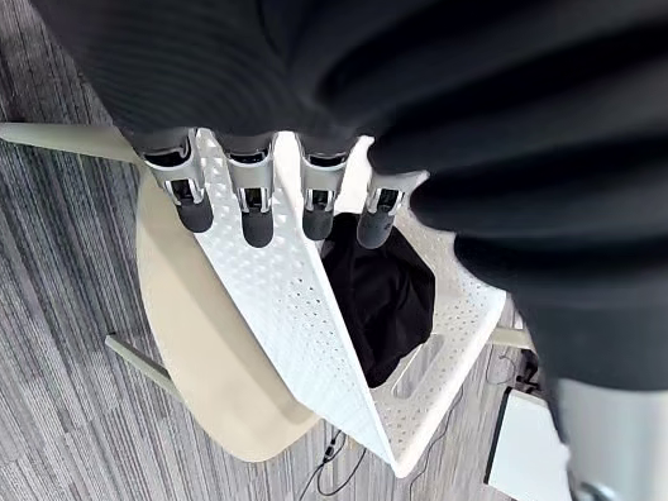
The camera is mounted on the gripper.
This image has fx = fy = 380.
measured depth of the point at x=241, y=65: 71 mm.
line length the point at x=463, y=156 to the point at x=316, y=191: 88 mm.
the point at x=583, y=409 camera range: 83 mm.
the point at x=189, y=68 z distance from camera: 73 mm.
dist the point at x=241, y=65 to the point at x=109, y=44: 24 mm.
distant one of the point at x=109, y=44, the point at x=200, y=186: The point at x=200, y=186.
